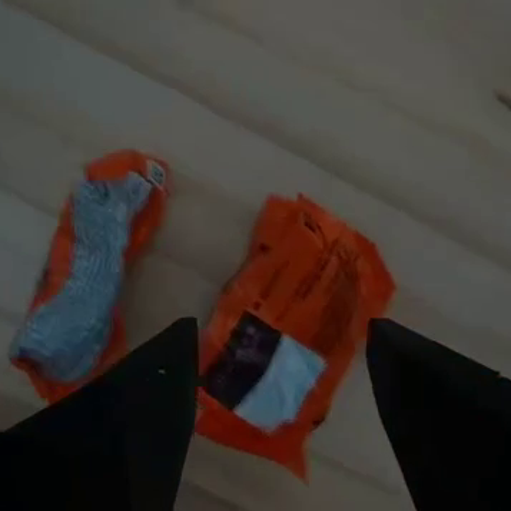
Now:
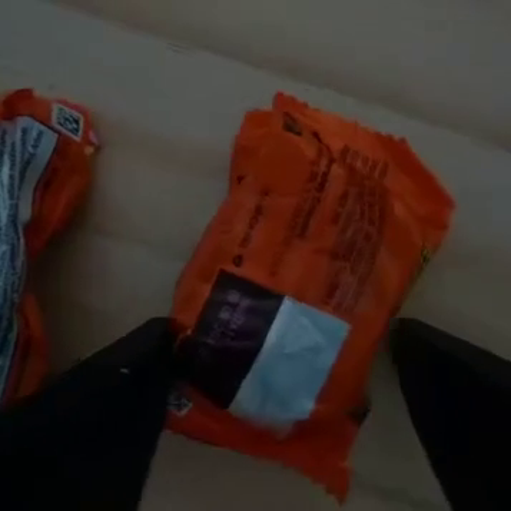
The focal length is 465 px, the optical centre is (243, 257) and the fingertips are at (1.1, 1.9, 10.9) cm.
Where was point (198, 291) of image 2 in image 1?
[228, 322]
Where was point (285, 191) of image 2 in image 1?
[298, 267]
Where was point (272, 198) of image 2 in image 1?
[288, 270]
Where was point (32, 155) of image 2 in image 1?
[134, 200]
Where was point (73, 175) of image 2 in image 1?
[152, 213]
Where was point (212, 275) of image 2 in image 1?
[238, 313]
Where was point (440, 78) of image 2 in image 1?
[409, 177]
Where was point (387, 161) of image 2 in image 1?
[359, 253]
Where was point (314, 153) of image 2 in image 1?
[322, 246]
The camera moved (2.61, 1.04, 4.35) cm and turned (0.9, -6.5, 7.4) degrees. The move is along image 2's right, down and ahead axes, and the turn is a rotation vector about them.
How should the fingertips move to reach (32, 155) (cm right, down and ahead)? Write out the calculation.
In image 1: (134, 200)
Lens distortion: small
With the camera's turn undone = (134, 200) rotated by (-0.9, 6.5, -7.4) degrees = (183, 219)
Parallax in x = 183 - 32 = 151 px
Pixels from centre = 183 - 243 = -60 px
Depth = (focal length × move right - pixels from centre × move ahead) / parallax = (465 × 2.61 - (-60) × 4.35) / 151 = (1213.65 - (-261)) / 151 = 1474.65 / 151 = 9.8 cm
Right of the camera = (x - centre x) × depth / focal length = (32 - 243) × 9.8 / 465 = -4.4 cm
Down from the camera = (y - centre y) × depth / focal length = (155 - 257) × 9.8 / 465 = -2.1 cm
Offset = (right, down, depth) - fingertips = (-4.4, -2.1, 9.8) - (1.1, 1.9, 10.9) = (-5.5, -4.0, -1.1) cm
Would closing now pinch that exact spot? no
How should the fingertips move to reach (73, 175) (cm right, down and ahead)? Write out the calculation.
In image 1: (152, 213)
Lens distortion: small
With the camera's turn undone = (152, 213) rotated by (-0.9, 6.5, -7.4) degrees = (201, 229)
Parallax in x = 201 - 73 = 128 px
Pixels from centre = 201 - 243 = -42 px
Depth = (focal length × move right - pixels from centre × move ahead) / parallax = (465 × 2.61 - (-42) × 4.35) / 128 = (1213.65 - (-182.7)) / 128 = 1396.35 / 128 = 10.9 cm
Right of the camera = (x - centre x) × depth / focal length = (73 - 243) × 10.9 / 465 = -4.0 cm
Down from the camera = (y - centre y) × depth / focal length = (175 - 257) × 10.9 / 465 = -1.9 cm
Offset = (right, down, depth) - fingertips = (-4.0, -1.9, 10.9) - (1.1, 1.9, 10.9) = (-5.1, -3.8, 0.0) cm
Would closing now pinch that exact spot? no
